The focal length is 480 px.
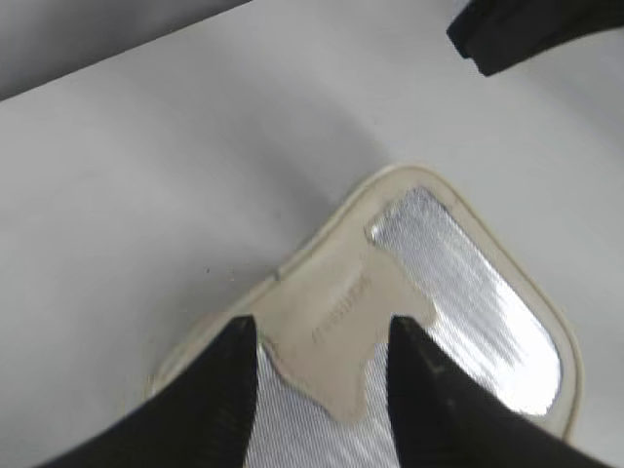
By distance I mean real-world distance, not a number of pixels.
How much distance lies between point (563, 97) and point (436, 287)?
20.6cm

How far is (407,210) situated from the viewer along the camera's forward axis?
0.30 m

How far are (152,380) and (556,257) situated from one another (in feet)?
0.84

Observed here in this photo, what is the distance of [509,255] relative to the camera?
12.14 inches

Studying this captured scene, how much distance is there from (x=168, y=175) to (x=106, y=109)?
0.06 m

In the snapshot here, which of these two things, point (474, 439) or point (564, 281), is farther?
point (564, 281)

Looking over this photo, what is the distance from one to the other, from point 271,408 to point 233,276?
0.239ft

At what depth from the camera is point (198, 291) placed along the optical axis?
0.860 ft

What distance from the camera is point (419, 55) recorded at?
1.184 ft

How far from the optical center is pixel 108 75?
30.0cm

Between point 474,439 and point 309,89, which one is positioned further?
point 309,89

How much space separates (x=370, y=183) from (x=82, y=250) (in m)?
0.17

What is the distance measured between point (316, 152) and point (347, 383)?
146mm

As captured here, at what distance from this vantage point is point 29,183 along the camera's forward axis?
262mm

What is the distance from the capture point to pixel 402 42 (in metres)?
0.36

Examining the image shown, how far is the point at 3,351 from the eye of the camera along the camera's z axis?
9.00 inches

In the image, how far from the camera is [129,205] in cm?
27.1

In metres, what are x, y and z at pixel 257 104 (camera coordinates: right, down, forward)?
(-0.038, -0.078, 0.321)

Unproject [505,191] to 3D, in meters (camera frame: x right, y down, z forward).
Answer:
(0.129, -0.020, 0.327)

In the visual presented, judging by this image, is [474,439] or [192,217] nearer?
[474,439]

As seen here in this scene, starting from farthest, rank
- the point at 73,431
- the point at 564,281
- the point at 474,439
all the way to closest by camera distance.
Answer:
the point at 564,281 → the point at 73,431 → the point at 474,439

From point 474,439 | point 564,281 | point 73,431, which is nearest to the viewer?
point 474,439

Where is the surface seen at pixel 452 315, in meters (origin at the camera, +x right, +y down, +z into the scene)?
(0.082, 0.056, 0.285)
